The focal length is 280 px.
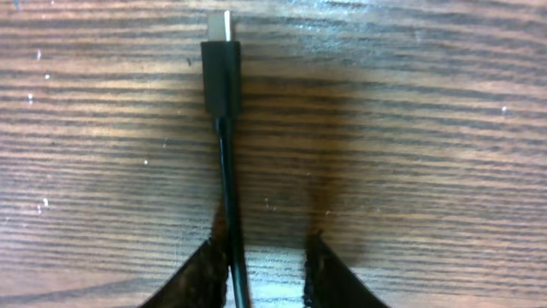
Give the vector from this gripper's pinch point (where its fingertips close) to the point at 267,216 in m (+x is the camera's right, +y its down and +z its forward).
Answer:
(-0.001, -0.013, 0.000)

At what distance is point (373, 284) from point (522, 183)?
5.8cm

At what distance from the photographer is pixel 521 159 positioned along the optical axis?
8.4 centimetres

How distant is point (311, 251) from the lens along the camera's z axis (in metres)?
0.094

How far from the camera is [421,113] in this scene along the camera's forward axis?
0.082 meters

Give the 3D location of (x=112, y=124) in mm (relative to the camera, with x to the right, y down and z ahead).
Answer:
(-52, -9, 90)

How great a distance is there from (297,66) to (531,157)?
0.250 ft

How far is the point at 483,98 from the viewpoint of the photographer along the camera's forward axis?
8.0cm

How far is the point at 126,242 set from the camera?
0.102 metres

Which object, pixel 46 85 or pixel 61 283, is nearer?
pixel 46 85

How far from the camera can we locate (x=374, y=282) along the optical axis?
9.9 centimetres

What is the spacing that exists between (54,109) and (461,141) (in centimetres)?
13.0

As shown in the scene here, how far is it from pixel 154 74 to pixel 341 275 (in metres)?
0.078

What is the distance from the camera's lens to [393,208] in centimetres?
9.1

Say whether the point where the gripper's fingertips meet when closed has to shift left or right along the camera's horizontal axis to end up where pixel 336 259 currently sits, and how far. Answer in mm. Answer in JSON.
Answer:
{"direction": "right", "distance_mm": 18}

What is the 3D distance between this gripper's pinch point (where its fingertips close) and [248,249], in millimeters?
9

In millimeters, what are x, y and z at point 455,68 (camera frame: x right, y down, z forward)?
(53, -24, 78)

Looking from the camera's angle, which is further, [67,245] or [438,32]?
[67,245]

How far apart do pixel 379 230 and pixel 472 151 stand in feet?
0.124

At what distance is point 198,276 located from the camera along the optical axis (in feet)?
0.217

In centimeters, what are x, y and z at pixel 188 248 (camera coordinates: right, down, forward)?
(-3.0, 3.5, 10.0)

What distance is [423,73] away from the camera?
0.079m

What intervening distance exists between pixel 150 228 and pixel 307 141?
64 millimetres
